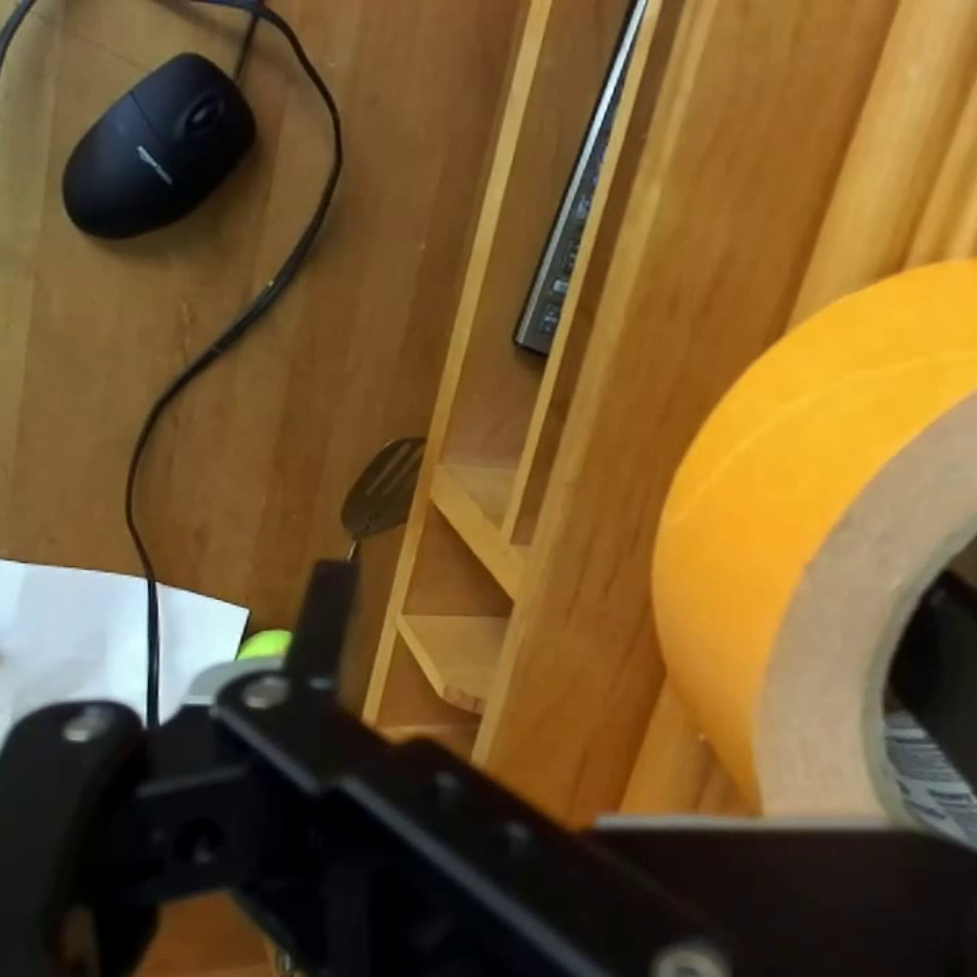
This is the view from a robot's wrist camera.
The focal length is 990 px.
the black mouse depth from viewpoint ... 49 cm.
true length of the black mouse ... 11 cm.
